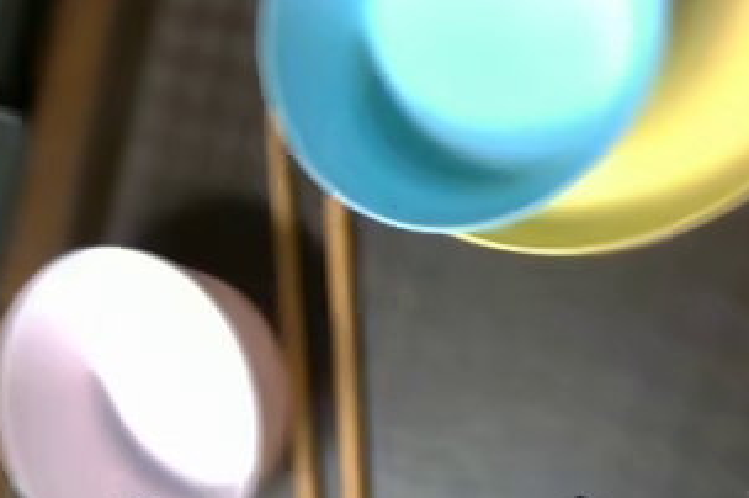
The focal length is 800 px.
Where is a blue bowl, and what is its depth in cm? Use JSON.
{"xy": [464, 1], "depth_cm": 26.9}
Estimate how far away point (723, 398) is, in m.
0.25
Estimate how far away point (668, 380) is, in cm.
25.8
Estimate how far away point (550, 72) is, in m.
0.26
